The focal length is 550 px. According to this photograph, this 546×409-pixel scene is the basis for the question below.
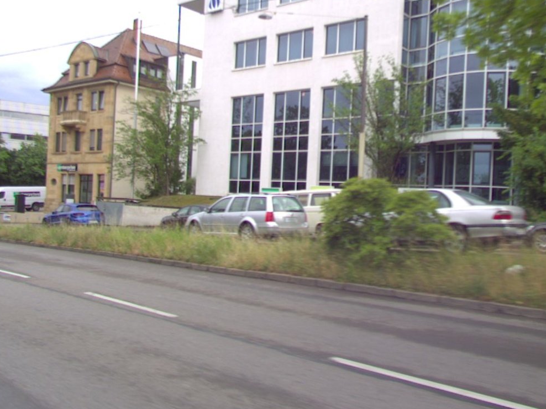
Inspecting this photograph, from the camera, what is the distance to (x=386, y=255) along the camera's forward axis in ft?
32.0

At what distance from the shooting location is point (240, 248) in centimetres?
1387

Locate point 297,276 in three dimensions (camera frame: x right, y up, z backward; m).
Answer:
(0.51, -1.42, -11.28)

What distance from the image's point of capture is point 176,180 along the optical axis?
3760cm

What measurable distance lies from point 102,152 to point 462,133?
102ft

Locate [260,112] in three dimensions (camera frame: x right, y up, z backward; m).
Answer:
(-0.78, 6.08, -37.73)

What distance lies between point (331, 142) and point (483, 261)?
21.0 meters

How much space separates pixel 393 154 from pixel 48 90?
3840cm

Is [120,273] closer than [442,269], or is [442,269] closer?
[442,269]

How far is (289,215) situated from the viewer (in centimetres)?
1507

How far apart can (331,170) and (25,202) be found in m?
41.4

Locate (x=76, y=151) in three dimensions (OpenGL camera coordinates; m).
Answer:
(-16.90, 4.51, -49.56)

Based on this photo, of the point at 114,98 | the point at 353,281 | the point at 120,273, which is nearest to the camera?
the point at 353,281

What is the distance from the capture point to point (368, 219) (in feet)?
36.8

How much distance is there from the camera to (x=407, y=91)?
25.1 m

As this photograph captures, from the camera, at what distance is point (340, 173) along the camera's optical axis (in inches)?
1288

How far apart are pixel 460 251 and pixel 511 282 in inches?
54.6

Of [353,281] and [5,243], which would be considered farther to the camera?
[5,243]

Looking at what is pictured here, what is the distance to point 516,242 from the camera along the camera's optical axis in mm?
9046

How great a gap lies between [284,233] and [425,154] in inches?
694

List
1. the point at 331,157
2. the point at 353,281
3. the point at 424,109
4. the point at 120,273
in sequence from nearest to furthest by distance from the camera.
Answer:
the point at 353,281
the point at 120,273
the point at 424,109
the point at 331,157

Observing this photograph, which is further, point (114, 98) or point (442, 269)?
point (114, 98)

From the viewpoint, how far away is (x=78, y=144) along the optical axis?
1963 inches
